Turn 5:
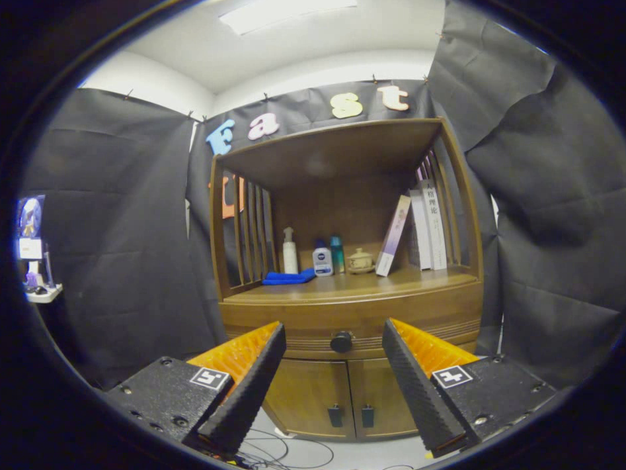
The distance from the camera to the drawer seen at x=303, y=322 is 36.5 cm.
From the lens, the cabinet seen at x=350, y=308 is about 34.5 cm away.
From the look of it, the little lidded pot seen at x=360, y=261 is 61.9 cm from the camera.
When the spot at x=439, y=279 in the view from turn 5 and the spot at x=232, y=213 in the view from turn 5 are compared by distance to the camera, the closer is the spot at x=439, y=279 in the view from turn 5.
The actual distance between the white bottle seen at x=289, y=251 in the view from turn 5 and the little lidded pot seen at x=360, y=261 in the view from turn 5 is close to 24.0 cm.
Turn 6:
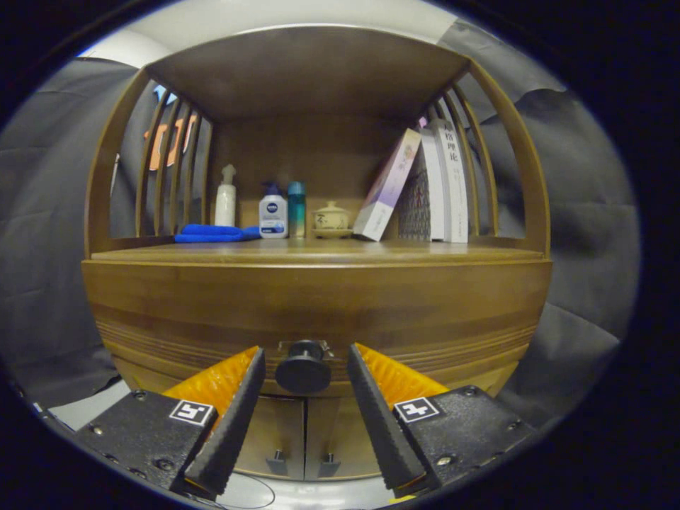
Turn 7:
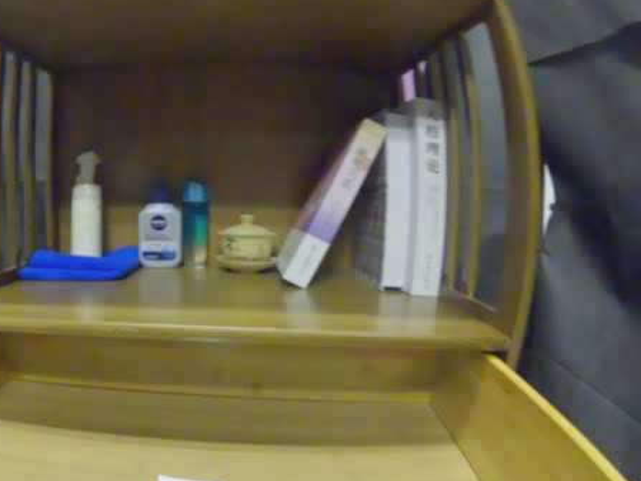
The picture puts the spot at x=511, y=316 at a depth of 38.4 cm.
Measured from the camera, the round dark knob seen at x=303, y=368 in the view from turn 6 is 11.9 cm away.
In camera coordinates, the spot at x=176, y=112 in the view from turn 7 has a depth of 65.7 cm.
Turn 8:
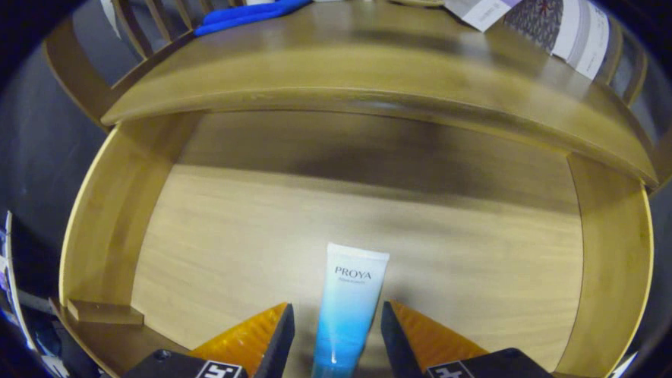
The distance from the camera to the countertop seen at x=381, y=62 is 12.4 cm.
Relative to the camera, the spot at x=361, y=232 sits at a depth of 19.6 cm.
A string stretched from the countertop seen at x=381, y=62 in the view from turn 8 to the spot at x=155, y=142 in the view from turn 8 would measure 24.4 cm.
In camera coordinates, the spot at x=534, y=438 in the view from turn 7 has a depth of 28.0 cm.
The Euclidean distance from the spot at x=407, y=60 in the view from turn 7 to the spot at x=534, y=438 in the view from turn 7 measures 56.2 cm.
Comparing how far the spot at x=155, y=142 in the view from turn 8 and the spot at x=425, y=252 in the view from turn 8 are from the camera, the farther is the spot at x=155, y=142 in the view from turn 8.
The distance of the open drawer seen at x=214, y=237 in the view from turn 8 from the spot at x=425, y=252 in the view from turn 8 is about 18.7 cm.
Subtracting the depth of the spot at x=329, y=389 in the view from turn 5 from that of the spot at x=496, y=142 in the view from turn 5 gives 23.9 cm.
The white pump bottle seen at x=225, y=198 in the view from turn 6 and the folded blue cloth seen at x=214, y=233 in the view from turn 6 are 13.6 cm apart.
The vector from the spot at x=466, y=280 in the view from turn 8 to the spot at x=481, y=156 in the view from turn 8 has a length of 14.7 cm.
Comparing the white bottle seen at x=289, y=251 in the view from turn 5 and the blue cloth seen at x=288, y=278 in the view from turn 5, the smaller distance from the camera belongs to the blue cloth.
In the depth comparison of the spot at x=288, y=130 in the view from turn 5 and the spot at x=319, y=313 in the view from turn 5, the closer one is the spot at x=319, y=313 in the view from turn 5.
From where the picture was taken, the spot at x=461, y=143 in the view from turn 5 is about 82.9 cm away.
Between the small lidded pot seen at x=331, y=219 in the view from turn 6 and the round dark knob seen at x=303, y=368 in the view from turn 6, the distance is 34.6 cm.
